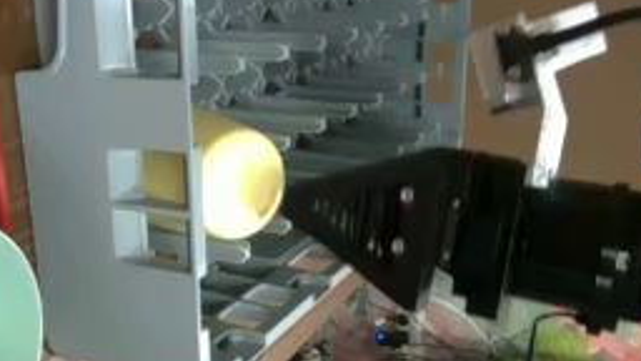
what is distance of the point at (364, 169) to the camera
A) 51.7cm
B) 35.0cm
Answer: B) 35.0cm
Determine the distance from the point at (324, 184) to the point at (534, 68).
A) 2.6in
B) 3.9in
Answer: B) 3.9in
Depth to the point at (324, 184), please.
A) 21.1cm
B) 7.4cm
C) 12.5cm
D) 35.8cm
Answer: D) 35.8cm
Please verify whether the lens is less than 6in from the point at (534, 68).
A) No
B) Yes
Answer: A) No
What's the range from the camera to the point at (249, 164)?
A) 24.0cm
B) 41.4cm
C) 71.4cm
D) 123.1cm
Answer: B) 41.4cm
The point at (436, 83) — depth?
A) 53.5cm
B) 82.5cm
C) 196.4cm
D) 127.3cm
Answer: B) 82.5cm
